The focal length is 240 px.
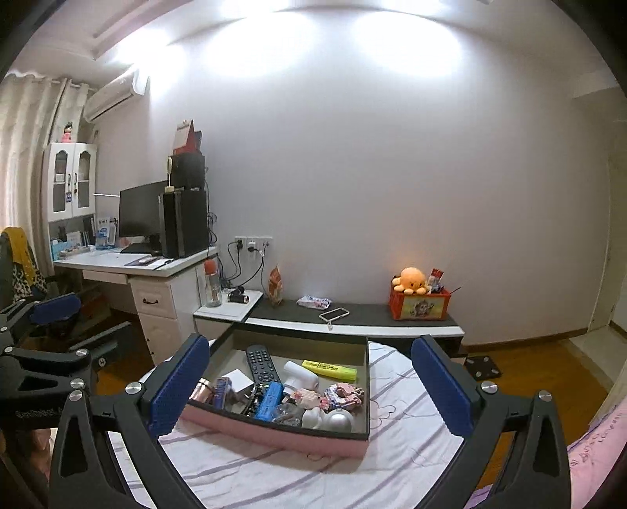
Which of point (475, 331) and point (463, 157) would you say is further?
point (475, 331)

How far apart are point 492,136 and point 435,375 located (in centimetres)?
174.8

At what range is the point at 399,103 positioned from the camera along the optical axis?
1104 mm

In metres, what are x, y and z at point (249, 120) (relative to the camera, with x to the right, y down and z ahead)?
(-0.358, -0.899, 1.236)

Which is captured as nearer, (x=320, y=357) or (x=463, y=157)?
(x=320, y=357)

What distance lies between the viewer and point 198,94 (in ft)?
3.970

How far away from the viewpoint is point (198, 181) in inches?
48.29

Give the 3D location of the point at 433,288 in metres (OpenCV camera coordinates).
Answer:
(0.718, 0.117, 1.258)

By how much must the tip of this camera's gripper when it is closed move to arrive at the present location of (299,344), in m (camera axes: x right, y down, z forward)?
(-0.019, 0.112, 0.327)

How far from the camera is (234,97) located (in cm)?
120.1

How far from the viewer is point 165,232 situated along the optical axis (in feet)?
3.679

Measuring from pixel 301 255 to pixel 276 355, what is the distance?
993 mm

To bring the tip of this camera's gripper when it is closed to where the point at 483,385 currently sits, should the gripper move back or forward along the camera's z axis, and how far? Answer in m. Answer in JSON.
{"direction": "back", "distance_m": 0.061}

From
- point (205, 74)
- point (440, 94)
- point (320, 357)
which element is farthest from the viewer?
point (205, 74)

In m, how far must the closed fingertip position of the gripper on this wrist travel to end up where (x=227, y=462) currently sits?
0.249

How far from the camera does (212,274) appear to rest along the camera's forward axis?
1.215 m

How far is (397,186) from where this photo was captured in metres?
1.247

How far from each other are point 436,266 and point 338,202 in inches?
27.90

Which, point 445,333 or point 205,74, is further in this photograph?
point 205,74

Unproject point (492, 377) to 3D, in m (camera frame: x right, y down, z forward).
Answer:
(1.192, 0.709, 1.110)

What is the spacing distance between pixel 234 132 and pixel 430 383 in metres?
1.557

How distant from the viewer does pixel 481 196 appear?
3.864 feet

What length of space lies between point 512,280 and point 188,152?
2.243m

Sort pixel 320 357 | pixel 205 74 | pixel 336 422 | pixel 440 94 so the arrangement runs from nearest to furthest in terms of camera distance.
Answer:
1. pixel 336 422
2. pixel 320 357
3. pixel 440 94
4. pixel 205 74

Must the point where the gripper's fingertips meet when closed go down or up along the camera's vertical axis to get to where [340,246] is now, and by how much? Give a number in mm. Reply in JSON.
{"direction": "up", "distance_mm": 162}

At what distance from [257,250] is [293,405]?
3.944ft

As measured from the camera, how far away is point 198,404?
0.260m
